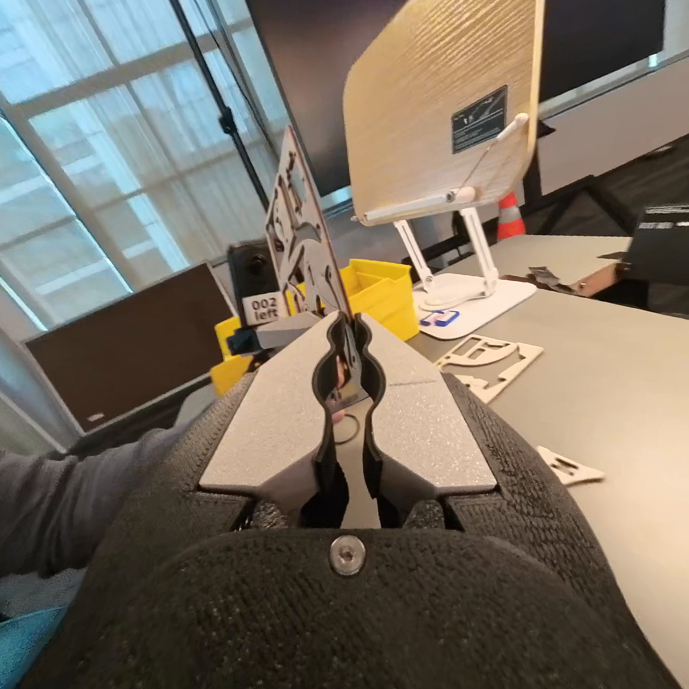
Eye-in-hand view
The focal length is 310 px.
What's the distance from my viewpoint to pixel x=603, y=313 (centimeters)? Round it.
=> around 33 cm
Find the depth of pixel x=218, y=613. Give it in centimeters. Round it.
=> around 4 cm
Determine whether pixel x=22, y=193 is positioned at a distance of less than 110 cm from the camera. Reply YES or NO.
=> NO
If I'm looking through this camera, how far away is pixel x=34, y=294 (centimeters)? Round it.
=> around 241 cm
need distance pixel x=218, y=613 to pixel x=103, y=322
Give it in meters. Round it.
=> around 3.07 m
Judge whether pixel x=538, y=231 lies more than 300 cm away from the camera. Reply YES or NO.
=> NO
